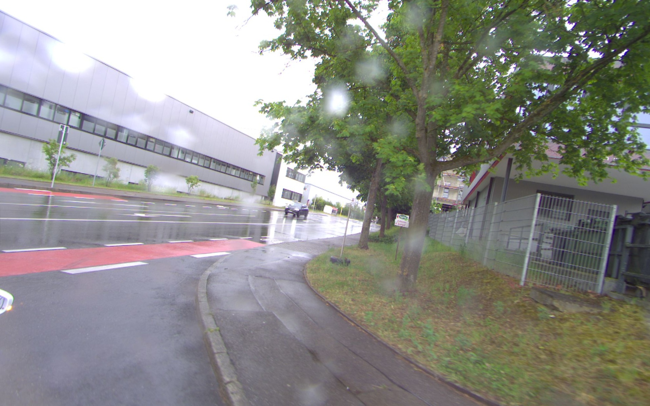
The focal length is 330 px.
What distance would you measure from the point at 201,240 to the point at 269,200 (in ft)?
146

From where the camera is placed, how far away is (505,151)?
20.5 feet

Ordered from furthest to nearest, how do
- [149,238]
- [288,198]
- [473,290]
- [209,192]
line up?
1. [288,198]
2. [209,192]
3. [149,238]
4. [473,290]

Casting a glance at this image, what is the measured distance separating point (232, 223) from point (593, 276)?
54.4 ft

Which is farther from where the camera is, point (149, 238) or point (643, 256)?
point (149, 238)

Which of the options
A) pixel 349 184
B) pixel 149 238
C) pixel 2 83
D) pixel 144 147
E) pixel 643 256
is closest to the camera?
pixel 643 256

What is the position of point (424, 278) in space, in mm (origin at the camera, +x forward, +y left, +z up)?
(8594, -2510, -1640)

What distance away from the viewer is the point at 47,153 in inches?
818

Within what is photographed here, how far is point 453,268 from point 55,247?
8.93m

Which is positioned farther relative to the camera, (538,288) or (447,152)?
(447,152)

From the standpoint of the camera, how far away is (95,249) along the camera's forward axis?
7215mm

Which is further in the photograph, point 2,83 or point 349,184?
point 2,83

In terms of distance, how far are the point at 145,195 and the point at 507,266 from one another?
23.5 m

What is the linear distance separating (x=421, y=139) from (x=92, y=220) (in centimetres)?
1080

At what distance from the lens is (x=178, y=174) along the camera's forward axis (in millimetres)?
37012

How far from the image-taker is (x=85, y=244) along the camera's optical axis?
24.9 feet

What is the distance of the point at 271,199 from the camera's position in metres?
48.9

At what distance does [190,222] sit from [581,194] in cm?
1880

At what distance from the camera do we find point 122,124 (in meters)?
30.3

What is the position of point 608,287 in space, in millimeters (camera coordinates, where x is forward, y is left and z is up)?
(5182, -4382, -1125)

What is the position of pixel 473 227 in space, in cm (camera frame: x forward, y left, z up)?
(983, -431, -44)

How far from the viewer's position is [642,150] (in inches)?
243

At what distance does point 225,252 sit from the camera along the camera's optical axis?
9.91 m
